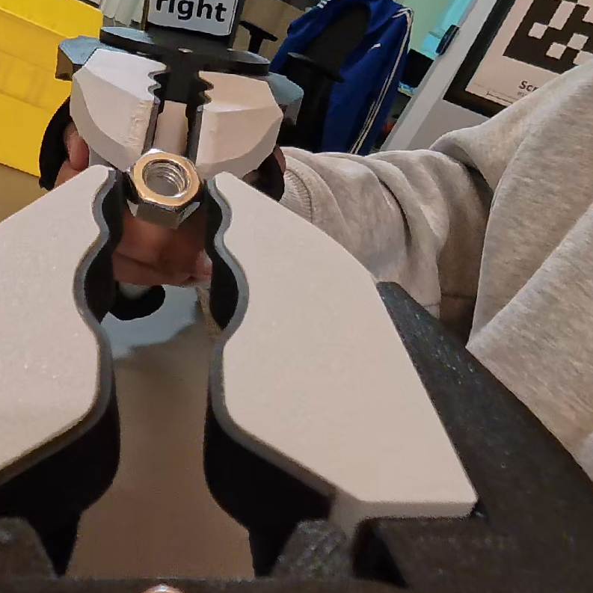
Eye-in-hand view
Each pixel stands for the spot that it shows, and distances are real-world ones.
### Between point [233, 221] and point [453, 518], how far is it?
approx. 5.8 centimetres

### Between point [464, 392] and point [420, 410], how far is it?
approx. 0.7 centimetres

### Between point [511, 342] and point [196, 52], how far is it?
approx. 20.8 centimetres

